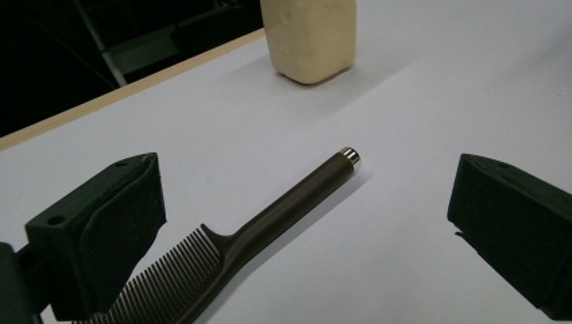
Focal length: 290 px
Query: The comb at pixel 270,218 is it farther from camera than the point at 270,111?
Result: No.
Query: Camera-to-point at 213,153 range? Give it in cm.
Result: 26.1
Query: Compare the depth of the point at 116,91 and the point at 425,236. Which is farther?
Result: point at 116,91
Query: How far away from the viewer does the point at 331,245 sit? Give it in cm.
Result: 17.7
Query: Quick one: depth of the point at 561,91? Give it in cm.
Result: 25.5
